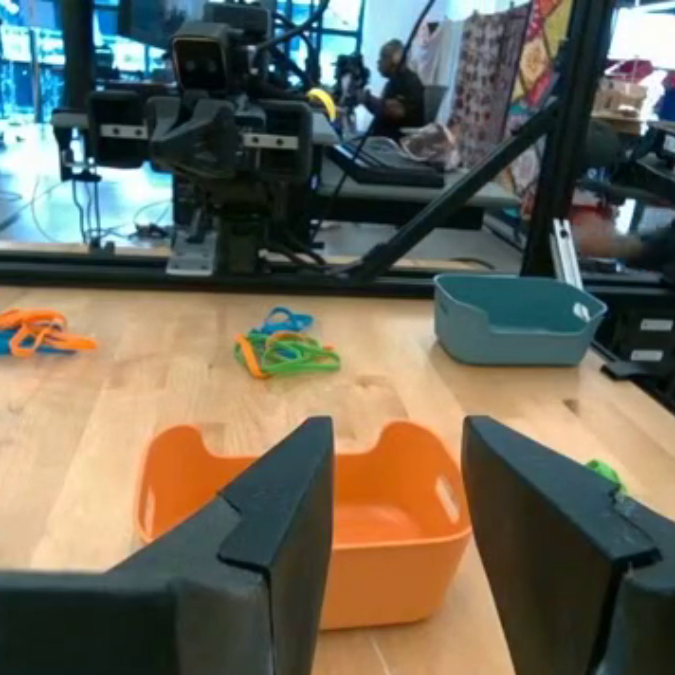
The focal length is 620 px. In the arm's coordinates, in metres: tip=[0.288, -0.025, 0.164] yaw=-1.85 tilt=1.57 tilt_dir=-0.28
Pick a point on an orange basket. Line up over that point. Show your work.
Orange basket: pixel (395, 569)
Spot straight below the gripper: below the image
Gap right in the image: about 0.021 m
Gap up in the image: about 0.116 m
Image right, in the arm's axes = (cos(yaw), sin(yaw)) = (cos(-1.85), sin(-1.85)) = (-0.276, -0.961)
Image up, in the arm's axes = (-sin(yaw), cos(yaw)) = (0.961, -0.276)
Move = gap right * image right + gap up * image up = 0.021 * (-0.276, -0.961) + 0.116 * (0.961, -0.276) = (0.106, -0.052) m
Target = tip + move = (0.288, -0.025) + (0.106, -0.052) = (0.394, -0.077) m
Distance to move = sqrt(0.106^2 + (-0.052)^2) = 0.118 m
Lined up before moving (within 0.02 m)? 0.118 >= 0.02, so no
